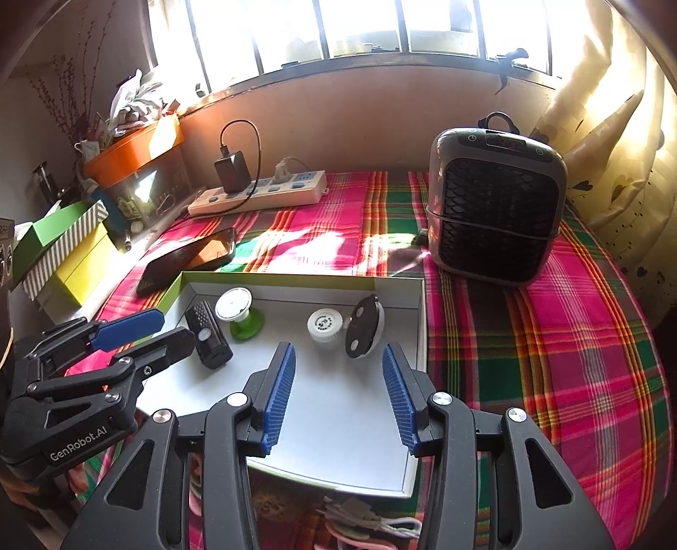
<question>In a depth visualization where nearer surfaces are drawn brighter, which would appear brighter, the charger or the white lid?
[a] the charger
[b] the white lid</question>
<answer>b</answer>
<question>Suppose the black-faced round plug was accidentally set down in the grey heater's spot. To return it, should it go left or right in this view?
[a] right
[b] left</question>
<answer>b</answer>
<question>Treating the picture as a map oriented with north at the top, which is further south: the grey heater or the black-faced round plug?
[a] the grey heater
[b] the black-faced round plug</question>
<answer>b</answer>
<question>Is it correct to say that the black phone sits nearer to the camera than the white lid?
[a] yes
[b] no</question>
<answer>b</answer>
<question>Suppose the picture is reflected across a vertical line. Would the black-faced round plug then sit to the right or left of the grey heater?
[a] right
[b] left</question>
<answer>a</answer>
